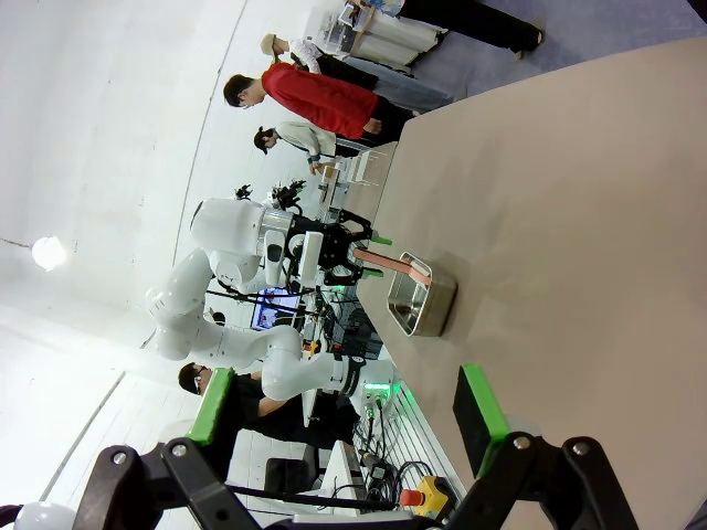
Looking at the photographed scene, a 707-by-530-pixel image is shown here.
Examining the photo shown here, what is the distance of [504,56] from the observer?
238.1cm

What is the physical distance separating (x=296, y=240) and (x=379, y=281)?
1.650 ft

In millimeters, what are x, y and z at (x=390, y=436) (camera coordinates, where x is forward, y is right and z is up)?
(1121, 106, -490)

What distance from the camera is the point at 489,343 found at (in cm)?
53.2

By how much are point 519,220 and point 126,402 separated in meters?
3.717

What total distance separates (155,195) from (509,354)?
14.749 ft

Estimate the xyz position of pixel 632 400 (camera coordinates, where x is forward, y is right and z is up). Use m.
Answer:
(0.282, 0.246, -0.114)

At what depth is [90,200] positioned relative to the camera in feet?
12.845

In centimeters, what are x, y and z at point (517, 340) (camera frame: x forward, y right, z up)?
(47.3, 20.6, -8.7)

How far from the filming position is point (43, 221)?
3.811 meters

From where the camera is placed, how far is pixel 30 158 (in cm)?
351.8

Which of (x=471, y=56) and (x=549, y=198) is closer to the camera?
(x=549, y=198)

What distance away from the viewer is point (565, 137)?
1.493 feet

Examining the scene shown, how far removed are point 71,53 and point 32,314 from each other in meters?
3.083

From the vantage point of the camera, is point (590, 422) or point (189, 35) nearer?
point (590, 422)

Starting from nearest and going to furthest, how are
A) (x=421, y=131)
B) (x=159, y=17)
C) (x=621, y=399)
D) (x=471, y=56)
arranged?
1. (x=621, y=399)
2. (x=421, y=131)
3. (x=471, y=56)
4. (x=159, y=17)

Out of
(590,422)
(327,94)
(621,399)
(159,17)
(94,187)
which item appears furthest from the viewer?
(94,187)

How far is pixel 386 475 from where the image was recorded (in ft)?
3.450

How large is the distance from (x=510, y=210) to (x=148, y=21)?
4.678 meters

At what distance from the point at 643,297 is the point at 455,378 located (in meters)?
0.347

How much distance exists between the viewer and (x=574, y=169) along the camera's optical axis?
430 mm

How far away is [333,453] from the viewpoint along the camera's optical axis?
4.966 feet

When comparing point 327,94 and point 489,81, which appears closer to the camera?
point 327,94
